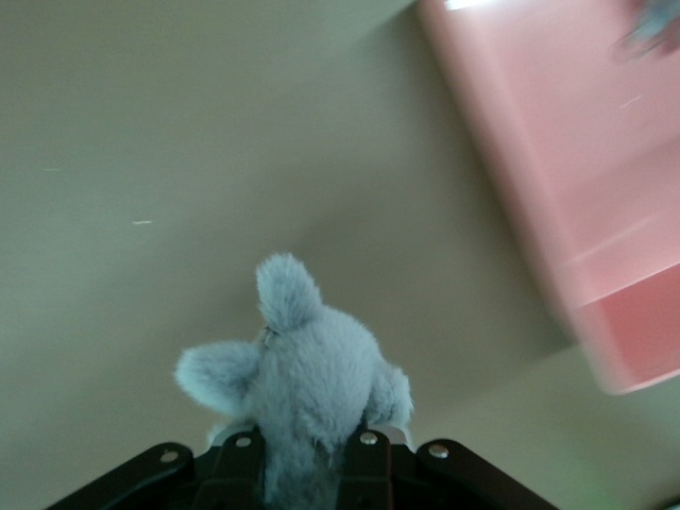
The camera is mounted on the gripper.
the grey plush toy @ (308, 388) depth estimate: 0.13 metres
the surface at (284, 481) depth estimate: 0.11 metres
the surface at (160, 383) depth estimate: 0.42 metres
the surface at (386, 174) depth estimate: 0.34 metres
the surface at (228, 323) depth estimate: 0.39 metres
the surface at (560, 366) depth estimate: 0.39 metres
